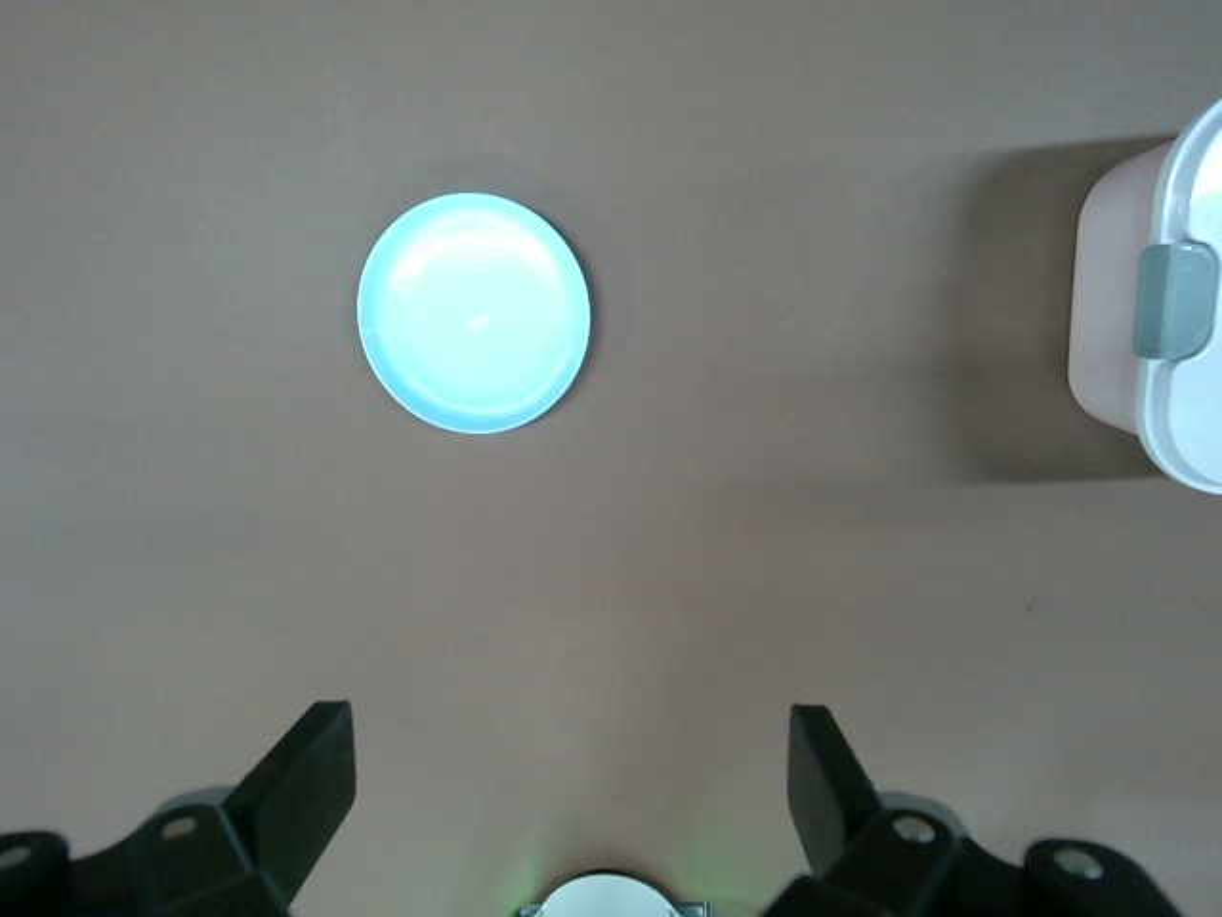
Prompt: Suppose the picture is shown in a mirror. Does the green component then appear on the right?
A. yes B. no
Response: B

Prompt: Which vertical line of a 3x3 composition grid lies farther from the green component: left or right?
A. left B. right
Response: A

